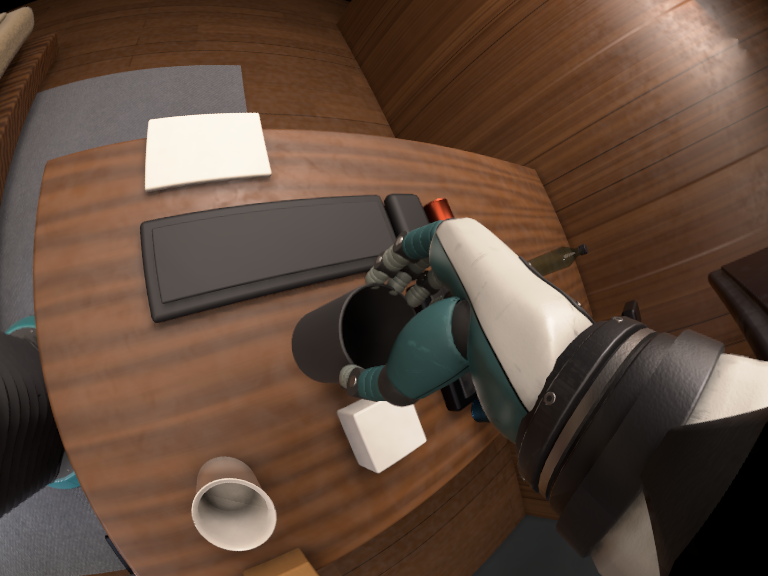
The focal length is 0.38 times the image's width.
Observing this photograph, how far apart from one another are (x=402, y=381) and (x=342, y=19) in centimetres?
324.4

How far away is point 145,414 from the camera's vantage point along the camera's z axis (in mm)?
266

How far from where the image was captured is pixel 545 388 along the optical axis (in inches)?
2.49

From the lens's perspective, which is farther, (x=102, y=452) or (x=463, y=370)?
(x=102, y=452)

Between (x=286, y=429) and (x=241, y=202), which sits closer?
(x=286, y=429)

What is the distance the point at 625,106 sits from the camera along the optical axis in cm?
78.2

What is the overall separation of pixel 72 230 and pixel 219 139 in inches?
11.48

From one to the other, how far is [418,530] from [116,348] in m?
1.578

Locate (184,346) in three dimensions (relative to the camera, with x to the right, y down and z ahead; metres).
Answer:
(-0.265, 0.078, 0.324)

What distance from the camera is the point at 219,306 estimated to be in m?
0.356

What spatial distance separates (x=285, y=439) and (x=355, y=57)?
2.748 metres

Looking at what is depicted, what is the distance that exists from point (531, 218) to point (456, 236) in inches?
41.51

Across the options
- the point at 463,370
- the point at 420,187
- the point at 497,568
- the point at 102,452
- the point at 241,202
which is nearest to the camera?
the point at 463,370

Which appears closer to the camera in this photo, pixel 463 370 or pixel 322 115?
pixel 463 370

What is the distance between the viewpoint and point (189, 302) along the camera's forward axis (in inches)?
12.91

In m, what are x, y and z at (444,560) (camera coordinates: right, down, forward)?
(0.353, 1.588, 1.168)

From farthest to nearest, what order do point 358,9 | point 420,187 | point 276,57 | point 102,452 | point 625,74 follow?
point 358,9 > point 276,57 > point 625,74 > point 420,187 > point 102,452

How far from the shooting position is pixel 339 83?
1.782 metres

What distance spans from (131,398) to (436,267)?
1.319 ft

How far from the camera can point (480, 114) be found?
136.5cm

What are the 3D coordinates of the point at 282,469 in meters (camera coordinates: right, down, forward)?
(-0.143, 0.256, 0.344)

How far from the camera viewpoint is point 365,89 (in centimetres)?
191.8

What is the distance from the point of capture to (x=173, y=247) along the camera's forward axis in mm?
326
